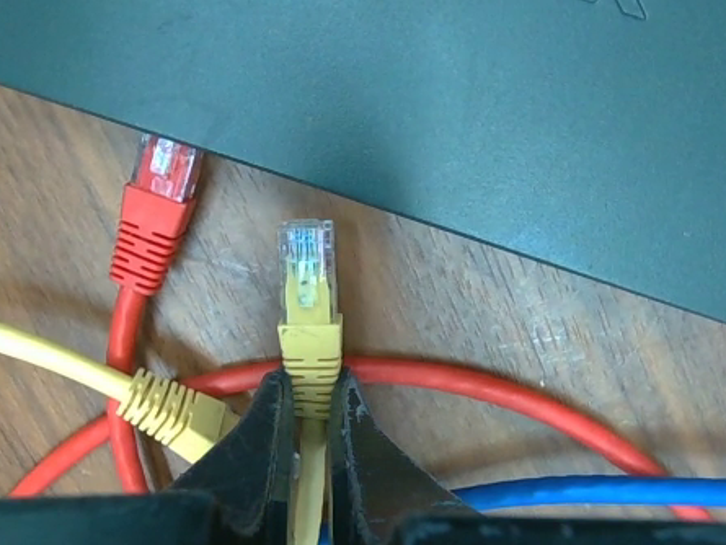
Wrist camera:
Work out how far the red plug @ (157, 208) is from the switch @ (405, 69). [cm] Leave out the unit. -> 5.6
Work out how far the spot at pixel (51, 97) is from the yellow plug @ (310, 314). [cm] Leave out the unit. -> 6.2
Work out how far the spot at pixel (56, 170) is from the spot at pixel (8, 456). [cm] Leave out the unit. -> 7.6
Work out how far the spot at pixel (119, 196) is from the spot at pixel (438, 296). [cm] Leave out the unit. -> 7.6
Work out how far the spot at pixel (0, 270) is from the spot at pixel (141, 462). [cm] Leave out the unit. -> 5.8
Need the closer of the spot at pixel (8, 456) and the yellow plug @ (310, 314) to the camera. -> yellow plug @ (310, 314)
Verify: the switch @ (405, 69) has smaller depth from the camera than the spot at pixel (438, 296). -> Yes.
